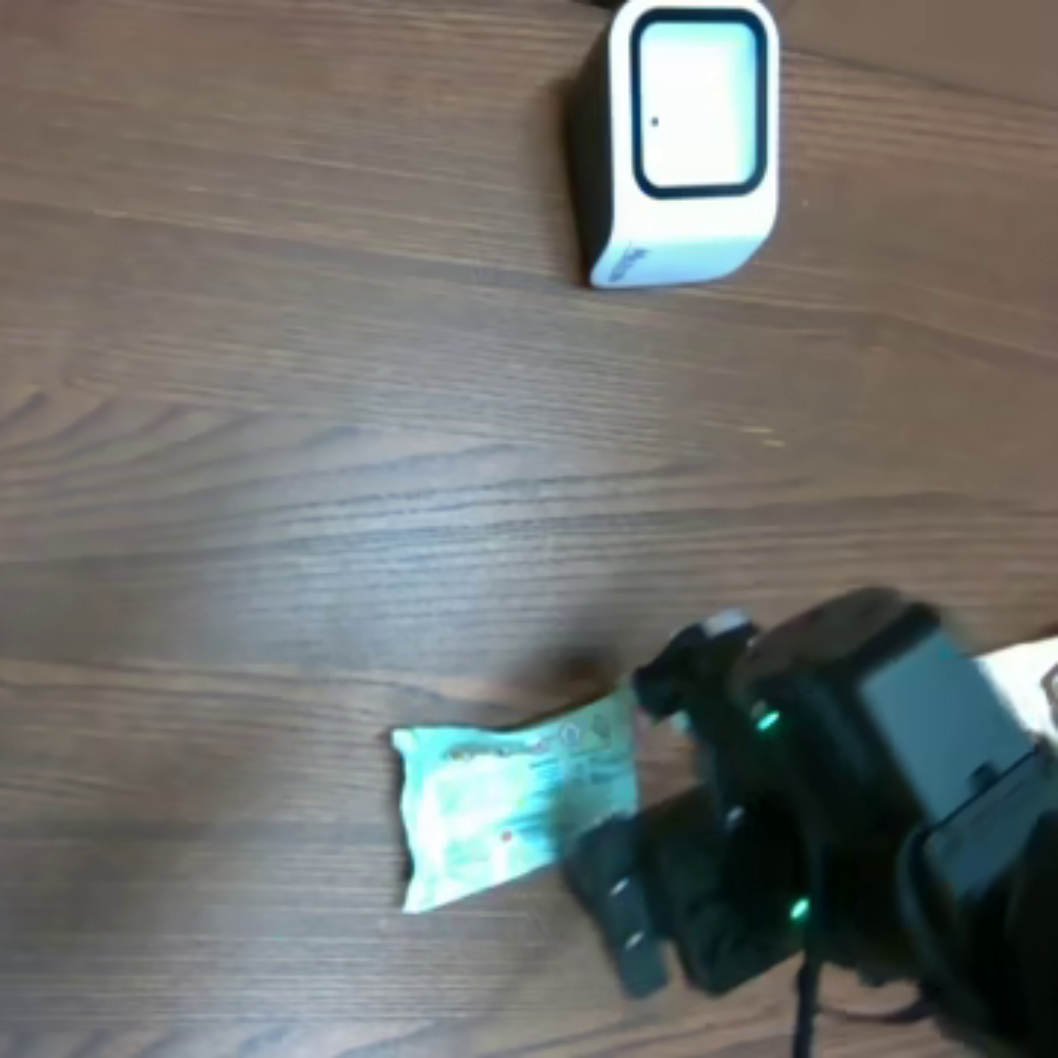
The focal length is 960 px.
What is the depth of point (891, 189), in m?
0.57
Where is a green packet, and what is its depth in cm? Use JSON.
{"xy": [512, 792], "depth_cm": 46.6}
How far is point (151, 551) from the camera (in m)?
0.45
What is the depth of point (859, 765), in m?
0.26
